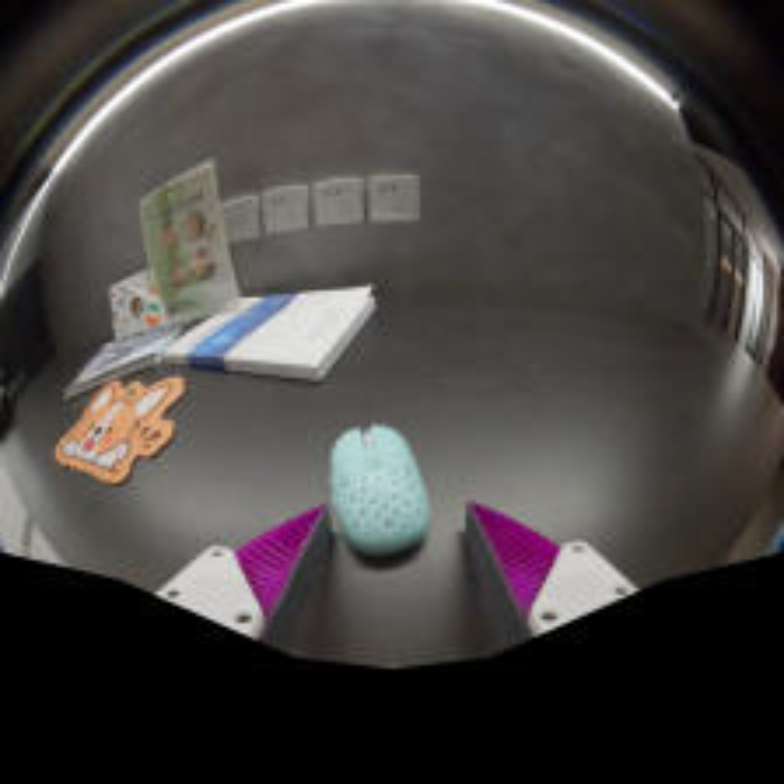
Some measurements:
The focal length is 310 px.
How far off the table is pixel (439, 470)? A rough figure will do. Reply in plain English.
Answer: Its height is 0 cm.
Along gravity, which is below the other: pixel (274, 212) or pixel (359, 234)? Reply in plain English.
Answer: It's pixel (359, 234).
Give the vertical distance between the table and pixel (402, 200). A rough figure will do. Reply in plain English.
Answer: Its height is 19 cm.
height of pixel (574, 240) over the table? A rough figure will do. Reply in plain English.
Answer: Its height is 14 cm.
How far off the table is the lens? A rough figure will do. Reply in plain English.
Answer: The camera is at 19 cm.
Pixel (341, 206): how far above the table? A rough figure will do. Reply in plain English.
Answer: Its height is 18 cm.
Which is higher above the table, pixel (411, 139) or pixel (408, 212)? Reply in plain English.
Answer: It's pixel (411, 139).
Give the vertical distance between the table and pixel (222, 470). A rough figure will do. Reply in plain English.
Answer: It's 0 cm up.
